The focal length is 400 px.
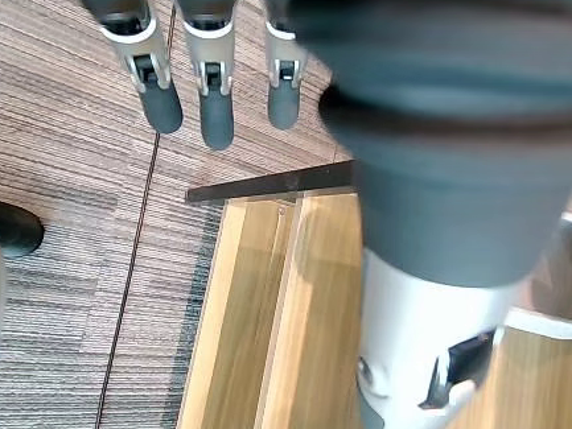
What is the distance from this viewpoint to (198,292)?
591 mm

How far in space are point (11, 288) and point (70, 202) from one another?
0.123 metres

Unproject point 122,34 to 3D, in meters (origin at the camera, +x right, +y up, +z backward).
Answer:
(-0.047, 0.051, -0.111)

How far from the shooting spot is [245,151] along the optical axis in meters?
0.650

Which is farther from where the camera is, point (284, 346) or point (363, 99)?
point (284, 346)

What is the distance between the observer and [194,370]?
0.491 m

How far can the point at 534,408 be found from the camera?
0.296 meters

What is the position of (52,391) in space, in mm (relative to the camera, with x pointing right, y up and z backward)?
(-294, -222, -482)

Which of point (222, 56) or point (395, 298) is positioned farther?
point (222, 56)

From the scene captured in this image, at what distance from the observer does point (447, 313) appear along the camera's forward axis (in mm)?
67

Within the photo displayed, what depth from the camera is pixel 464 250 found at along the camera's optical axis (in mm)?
62

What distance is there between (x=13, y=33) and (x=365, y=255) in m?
0.572

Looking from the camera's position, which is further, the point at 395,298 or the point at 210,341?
the point at 210,341

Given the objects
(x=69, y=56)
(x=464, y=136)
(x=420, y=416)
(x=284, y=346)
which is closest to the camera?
(x=464, y=136)

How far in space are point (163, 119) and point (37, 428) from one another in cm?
50.7

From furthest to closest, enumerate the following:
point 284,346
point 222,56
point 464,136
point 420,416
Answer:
1. point 284,346
2. point 222,56
3. point 420,416
4. point 464,136

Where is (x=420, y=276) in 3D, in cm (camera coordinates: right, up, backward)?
(2.2, -1.0, -6.6)

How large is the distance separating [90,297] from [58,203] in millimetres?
128

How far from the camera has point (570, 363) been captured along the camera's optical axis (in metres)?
0.330

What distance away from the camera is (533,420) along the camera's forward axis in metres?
0.294

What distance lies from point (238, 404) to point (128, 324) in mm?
184

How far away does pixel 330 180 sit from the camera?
32.5cm

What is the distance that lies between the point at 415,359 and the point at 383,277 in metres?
0.019
